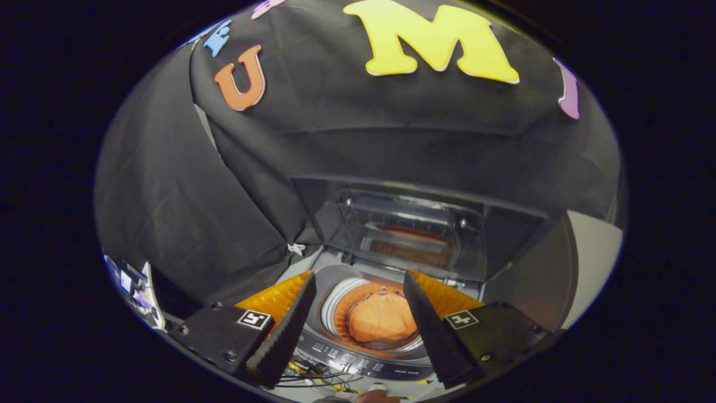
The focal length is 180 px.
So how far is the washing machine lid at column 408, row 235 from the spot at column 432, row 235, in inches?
1.2
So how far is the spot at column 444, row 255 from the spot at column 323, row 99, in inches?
20.7
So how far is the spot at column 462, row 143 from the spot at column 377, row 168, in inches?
11.1
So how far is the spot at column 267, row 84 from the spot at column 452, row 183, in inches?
28.5
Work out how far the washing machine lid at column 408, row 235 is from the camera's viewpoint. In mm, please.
221
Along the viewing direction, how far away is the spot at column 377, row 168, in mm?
569
